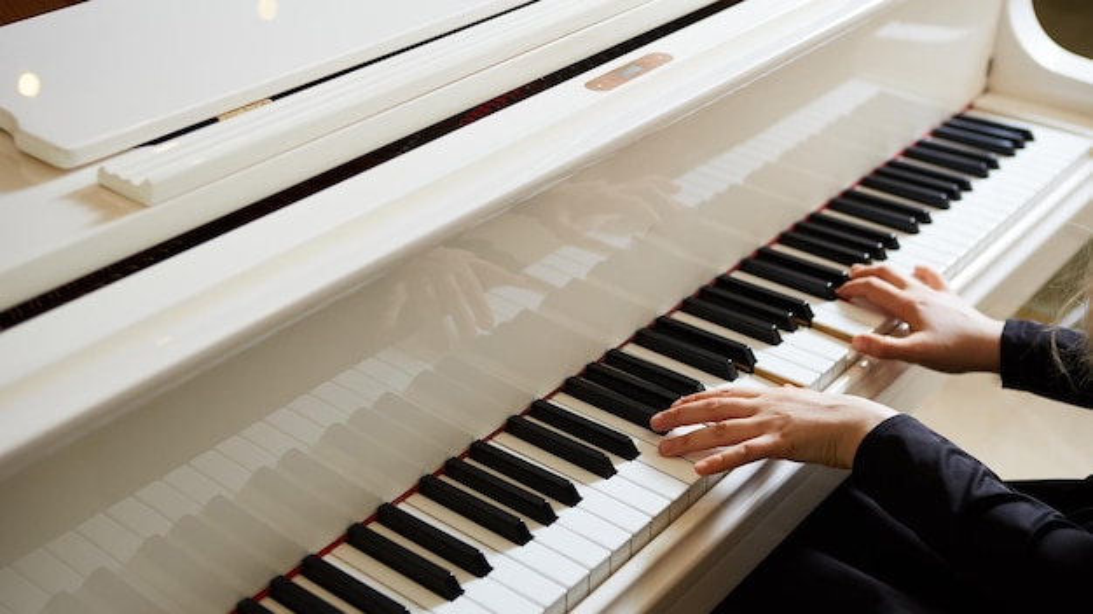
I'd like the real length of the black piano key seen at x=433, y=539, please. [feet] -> About 0.3 feet.
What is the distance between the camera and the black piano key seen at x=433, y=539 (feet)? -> About 4.4 feet.
